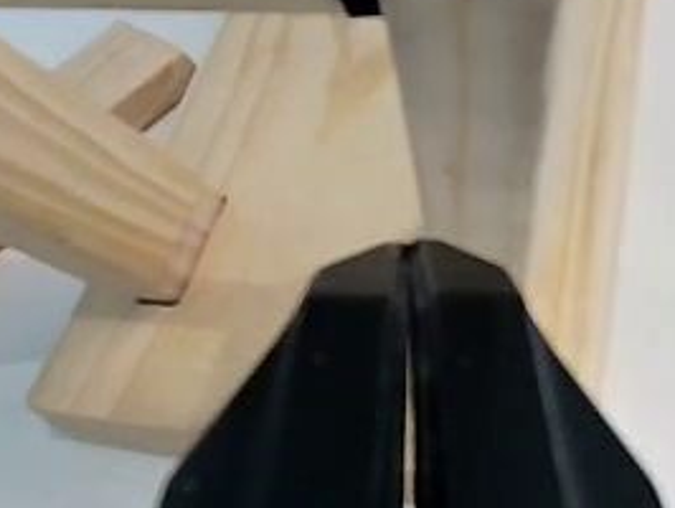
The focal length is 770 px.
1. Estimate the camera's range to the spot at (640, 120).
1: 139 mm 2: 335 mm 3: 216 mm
3
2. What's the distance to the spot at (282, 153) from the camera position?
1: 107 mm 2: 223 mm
2
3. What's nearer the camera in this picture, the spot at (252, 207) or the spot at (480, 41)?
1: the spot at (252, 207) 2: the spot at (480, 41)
2
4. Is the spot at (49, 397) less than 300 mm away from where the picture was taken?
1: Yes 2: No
1
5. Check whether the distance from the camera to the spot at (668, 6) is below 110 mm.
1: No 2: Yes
1
